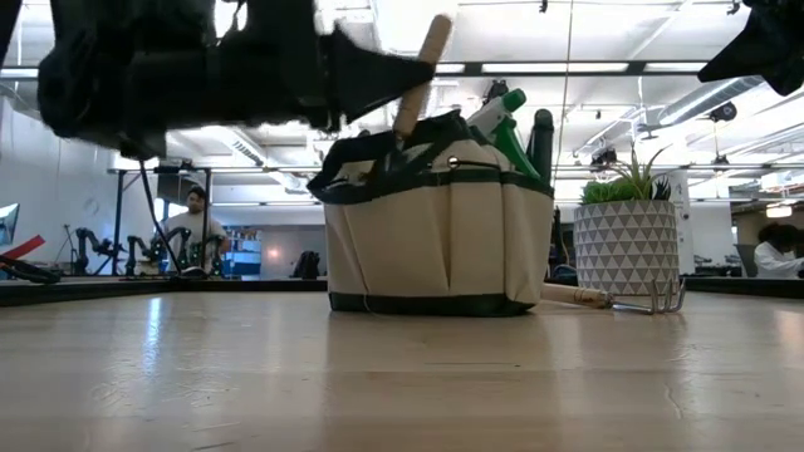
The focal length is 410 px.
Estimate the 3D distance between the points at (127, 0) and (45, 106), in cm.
9.9
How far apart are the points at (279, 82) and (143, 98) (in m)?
0.12
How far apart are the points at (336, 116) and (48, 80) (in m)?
0.21
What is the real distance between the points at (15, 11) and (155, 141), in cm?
25.2
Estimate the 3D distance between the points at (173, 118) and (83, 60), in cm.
6.5
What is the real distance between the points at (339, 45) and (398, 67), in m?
0.05
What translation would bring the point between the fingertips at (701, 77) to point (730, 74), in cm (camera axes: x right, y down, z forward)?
2.2, 0.2, -1.5
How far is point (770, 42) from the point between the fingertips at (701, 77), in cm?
6.5
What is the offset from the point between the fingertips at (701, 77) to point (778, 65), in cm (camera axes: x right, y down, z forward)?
6.1, -0.1, -3.2
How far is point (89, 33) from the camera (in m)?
0.27
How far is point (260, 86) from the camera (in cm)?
27.6
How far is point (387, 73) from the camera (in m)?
0.29
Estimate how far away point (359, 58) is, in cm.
28.4
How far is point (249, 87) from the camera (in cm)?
27.5
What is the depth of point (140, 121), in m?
0.27
